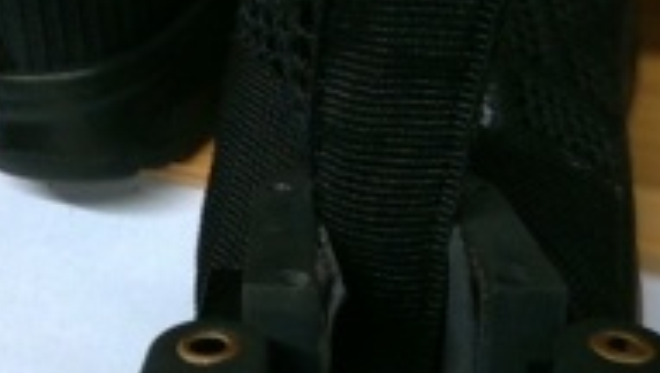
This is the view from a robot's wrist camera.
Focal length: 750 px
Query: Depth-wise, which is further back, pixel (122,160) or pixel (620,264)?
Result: Pixel (122,160).
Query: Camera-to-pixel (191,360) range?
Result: 6.9 cm.
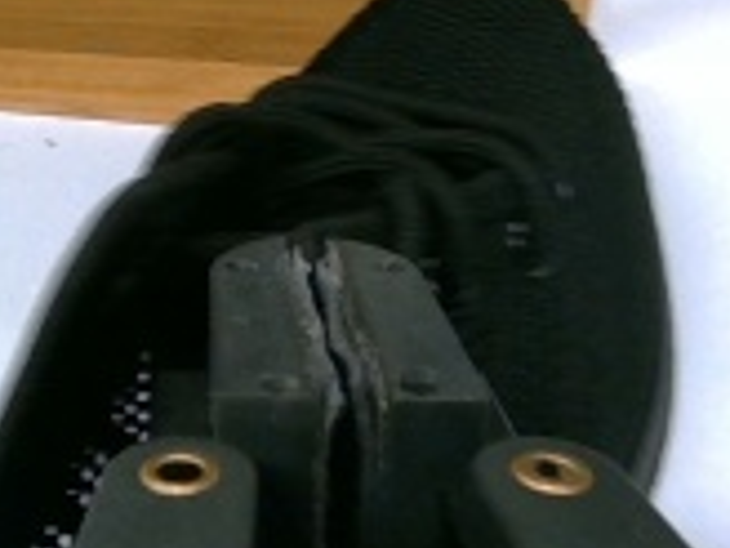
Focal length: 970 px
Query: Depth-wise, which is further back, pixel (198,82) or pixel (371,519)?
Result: Pixel (198,82).
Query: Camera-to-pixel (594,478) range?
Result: 7.7 cm.
